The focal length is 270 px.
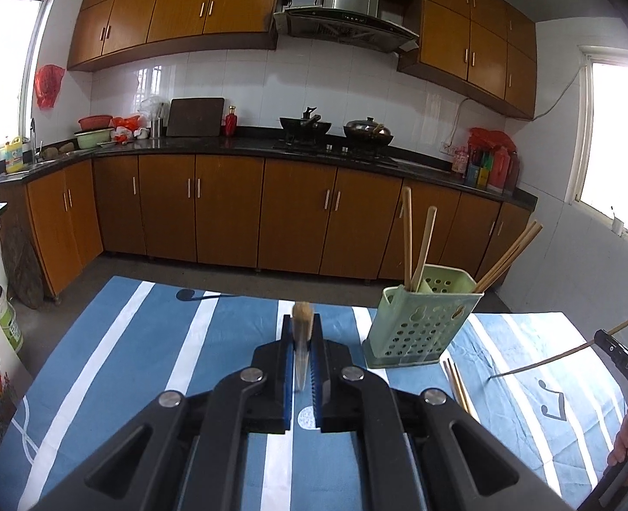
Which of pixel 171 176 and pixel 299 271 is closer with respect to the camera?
pixel 171 176

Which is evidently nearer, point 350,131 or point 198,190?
point 198,190

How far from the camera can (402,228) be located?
60.99 inches

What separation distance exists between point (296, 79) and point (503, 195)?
5.650 ft

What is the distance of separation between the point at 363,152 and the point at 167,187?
3.991 feet

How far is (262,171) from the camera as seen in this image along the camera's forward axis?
133.9 centimetres

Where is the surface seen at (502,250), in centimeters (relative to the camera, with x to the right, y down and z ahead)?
(144.9, -4.5, 166.4)

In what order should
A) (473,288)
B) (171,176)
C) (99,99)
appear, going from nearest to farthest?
(473,288) → (171,176) → (99,99)

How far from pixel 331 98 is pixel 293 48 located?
1.567 feet

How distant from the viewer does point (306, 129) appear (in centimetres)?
141.0

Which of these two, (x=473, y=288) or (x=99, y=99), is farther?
(x=99, y=99)

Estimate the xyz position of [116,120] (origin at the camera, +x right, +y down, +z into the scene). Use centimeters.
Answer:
(-150.9, -106.1, 143.7)

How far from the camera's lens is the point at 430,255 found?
65.00 inches

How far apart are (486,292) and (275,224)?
178.5 centimetres

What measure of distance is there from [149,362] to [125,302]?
0.494 feet

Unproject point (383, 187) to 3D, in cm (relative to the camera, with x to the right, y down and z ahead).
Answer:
(39.1, -37.9, 142.5)

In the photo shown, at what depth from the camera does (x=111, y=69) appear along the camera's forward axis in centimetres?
132.3

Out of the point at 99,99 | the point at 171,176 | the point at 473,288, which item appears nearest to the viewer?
the point at 473,288

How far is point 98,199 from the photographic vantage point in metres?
1.307

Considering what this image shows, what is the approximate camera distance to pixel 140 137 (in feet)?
5.128

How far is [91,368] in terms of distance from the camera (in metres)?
0.242

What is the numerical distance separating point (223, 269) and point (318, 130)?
1055mm

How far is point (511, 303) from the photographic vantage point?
1.685m
